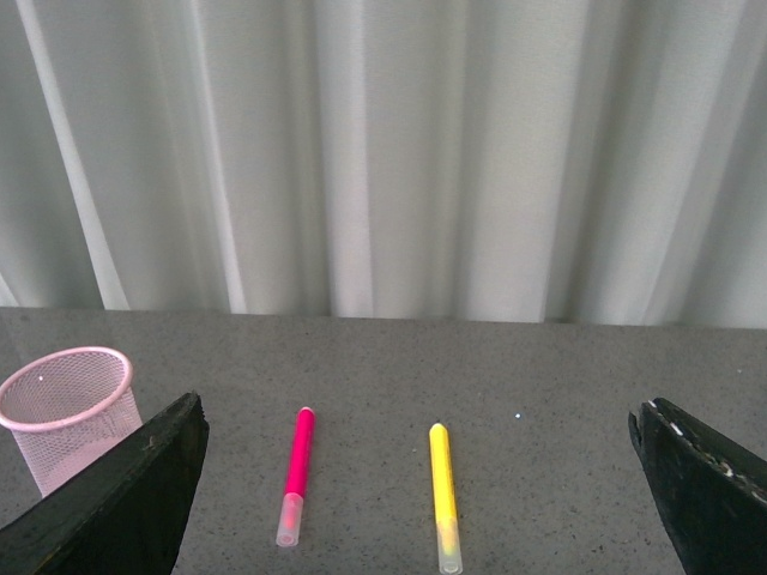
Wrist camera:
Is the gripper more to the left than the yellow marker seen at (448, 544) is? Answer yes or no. yes
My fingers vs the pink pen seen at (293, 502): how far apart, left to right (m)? From here, 0.063 m left.
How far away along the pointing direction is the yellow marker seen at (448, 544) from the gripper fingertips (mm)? I'd say 163 mm.
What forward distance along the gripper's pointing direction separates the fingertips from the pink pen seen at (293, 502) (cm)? 20.0 cm from the fingertips.
